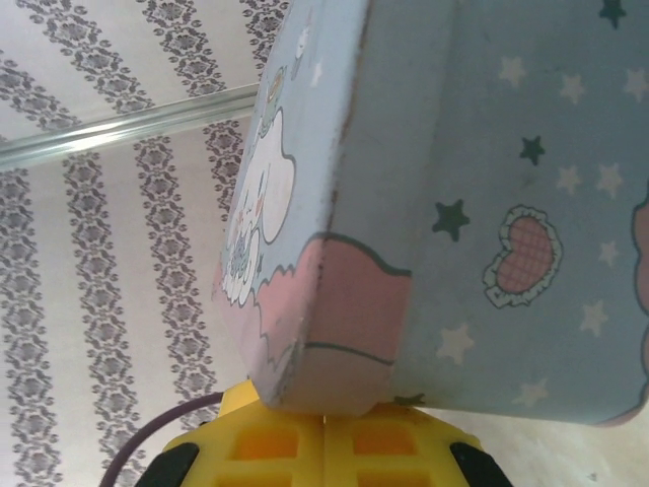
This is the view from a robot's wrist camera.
The spot at (504, 35) is at a depth of 64 mm.
The spot at (454, 133) is at a depth of 63 mm.
The spot at (210, 383) is at a depth of 669 mm.
The spot at (627, 388) is at a depth of 77 mm.
The spot at (136, 378) is at a depth of 668 mm.
